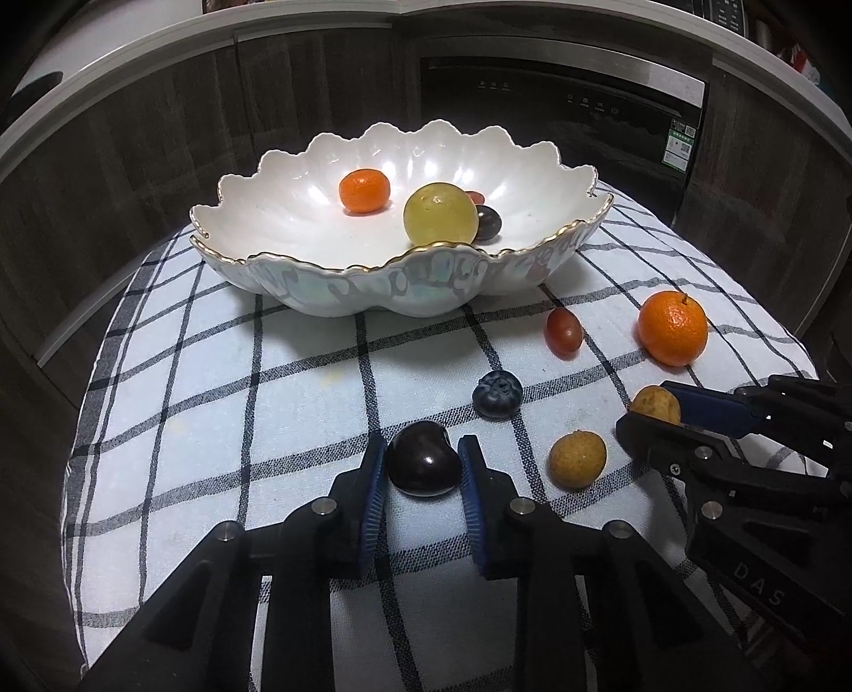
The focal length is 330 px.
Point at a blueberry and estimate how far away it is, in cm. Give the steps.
Location: (498, 394)
Edges: (497, 369), (497, 421)
Span in pixels = 421 - 369 = 52 px
True span: about 2.2 cm
Distance = focal length * true span / span in pixels = 330 * 2.2 / 52 = 14.0 cm
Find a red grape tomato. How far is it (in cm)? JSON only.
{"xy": [563, 330], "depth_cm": 15.3}
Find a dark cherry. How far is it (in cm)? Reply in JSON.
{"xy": [423, 467], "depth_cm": 10.4}
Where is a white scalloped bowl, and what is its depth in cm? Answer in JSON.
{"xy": [372, 287], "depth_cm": 12.1}
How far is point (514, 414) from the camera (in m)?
0.14
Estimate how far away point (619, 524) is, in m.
0.07
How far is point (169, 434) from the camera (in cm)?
13.2
